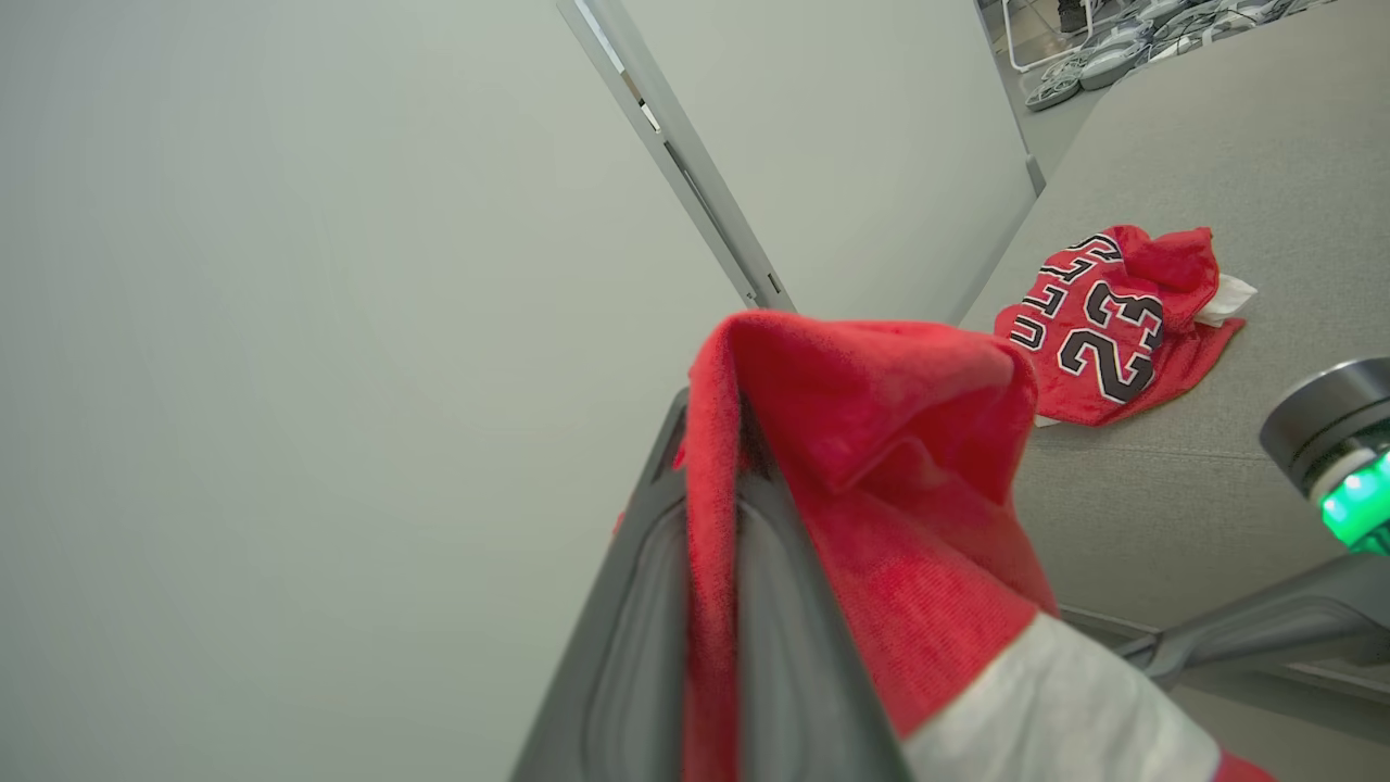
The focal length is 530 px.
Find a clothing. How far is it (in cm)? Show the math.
Pixel: (1122, 345)
Edge pixels: (1085, 240), (1171, 398)
Apparent span = √((1171 - 1085)² + (398 - 240)²) = 180 px
Physical span ≈ 15.0 cm
Distance from the camera = focal length × physical span / apparent span = 530 × 15.0 / 180 = 44.2 cm
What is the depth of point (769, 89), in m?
0.817
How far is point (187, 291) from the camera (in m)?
0.413
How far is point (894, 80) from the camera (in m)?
0.996
